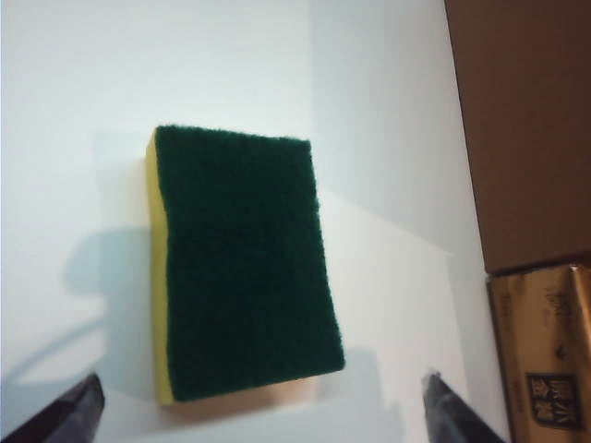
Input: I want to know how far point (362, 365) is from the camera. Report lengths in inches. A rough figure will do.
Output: approx. 8 inches
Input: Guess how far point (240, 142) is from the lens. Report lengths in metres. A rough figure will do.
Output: approx. 0.18 metres
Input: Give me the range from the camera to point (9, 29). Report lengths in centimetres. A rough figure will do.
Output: approx. 17 centimetres
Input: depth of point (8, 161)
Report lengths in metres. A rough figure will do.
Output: approx. 0.16 metres
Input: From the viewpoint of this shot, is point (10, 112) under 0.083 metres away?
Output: no
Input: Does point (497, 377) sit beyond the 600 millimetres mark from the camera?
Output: no
